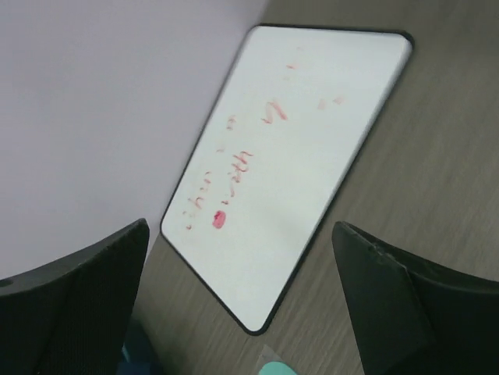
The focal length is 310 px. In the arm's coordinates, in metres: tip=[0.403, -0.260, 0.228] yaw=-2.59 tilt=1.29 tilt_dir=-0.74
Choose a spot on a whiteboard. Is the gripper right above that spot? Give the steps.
Whiteboard: at (296, 156)
Spot straight below the gripper: (396, 254)
Offset right in the image: about -0.106 m
Offset up in the image: about 0.132 m
Image right, in the arm's axes = (cos(yaw), sin(yaw)) = (cos(-2.59), sin(-2.59)) = (-0.852, -0.524)
Image up, in the arm's axes = (-sin(yaw), cos(yaw)) = (0.524, -0.852)
Move = offset right * image right + offset up * image up = -0.106 * (-0.852, -0.524) + 0.132 * (0.524, -0.852) = (0.159, -0.057) m
New position = tip + move = (0.403, -0.260) + (0.159, -0.057) = (0.562, -0.317) m
Distance to move = sqrt(0.159^2 + (-0.057)^2) = 0.169 m
Lined up (within 0.02 m)? 0.169 >= 0.02, so no
